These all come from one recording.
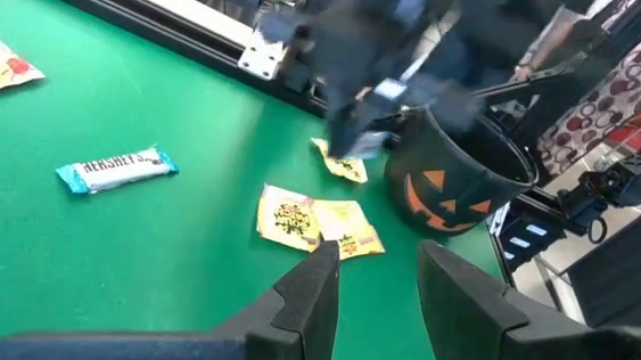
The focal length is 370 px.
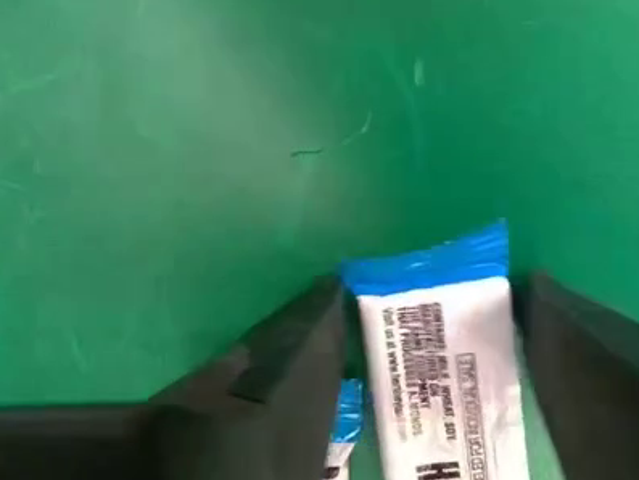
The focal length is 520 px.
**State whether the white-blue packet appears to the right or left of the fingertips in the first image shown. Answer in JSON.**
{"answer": "left"}

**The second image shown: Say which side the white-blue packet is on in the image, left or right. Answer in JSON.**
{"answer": "right"}

